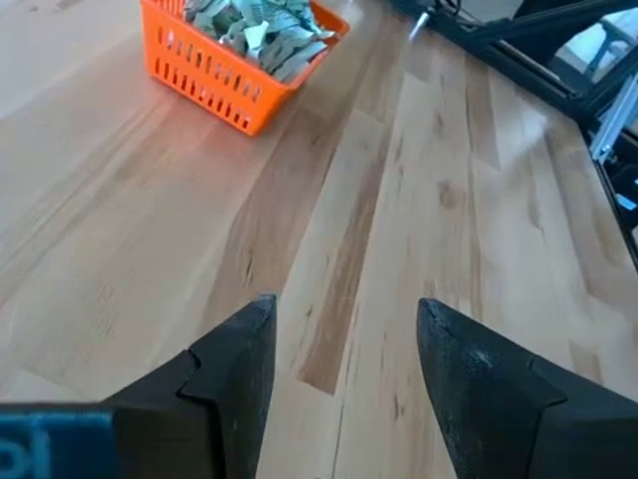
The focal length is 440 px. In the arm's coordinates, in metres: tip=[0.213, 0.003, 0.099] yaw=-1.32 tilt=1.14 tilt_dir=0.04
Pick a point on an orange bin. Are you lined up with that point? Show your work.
Orange bin: at (190, 62)
Going straight down, the gripper lands at: (228, 453)
Gap right in the picture ≈ -0.069 m
Gap up in the picture ≈ 0.219 m
Picture right, in the arm's axes = (cos(yaw), sin(yaw)) = (cos(-1.32), sin(-1.32)) = (0.248, -0.969)
Picture up, in the arm's axes = (-sin(yaw), cos(yaw)) = (0.969, 0.248)
Move = gap right × picture right + gap up × picture up = -0.069 × (0.248, -0.969) + 0.219 × (0.969, 0.248) = (0.195, 0.121) m
Target = tip + move = (0.213, 0.003) + (0.195, 0.121) = (0.408, 0.124) m
Length of the move = √(0.195² + 0.121²) = 0.229 m
Lined up (within 0.02 m)? 0.229 ≥ 0.02, so no
